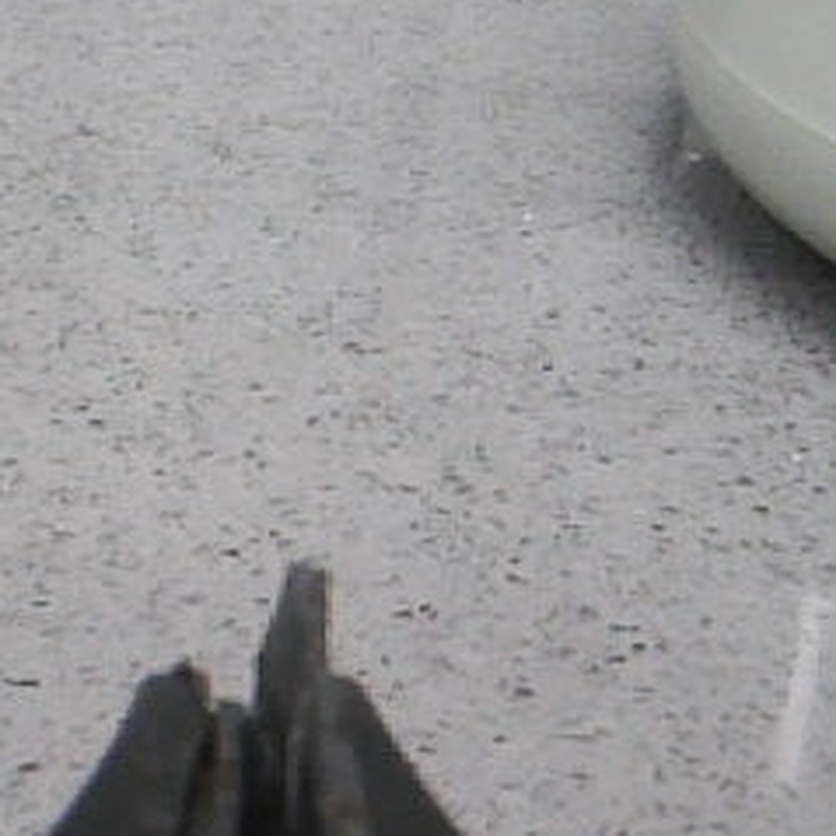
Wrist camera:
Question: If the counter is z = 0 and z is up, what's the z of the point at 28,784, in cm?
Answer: 0.0 cm.

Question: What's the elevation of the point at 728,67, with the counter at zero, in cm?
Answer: 3.8 cm.

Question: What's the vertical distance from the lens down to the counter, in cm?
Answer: 14.1 cm.

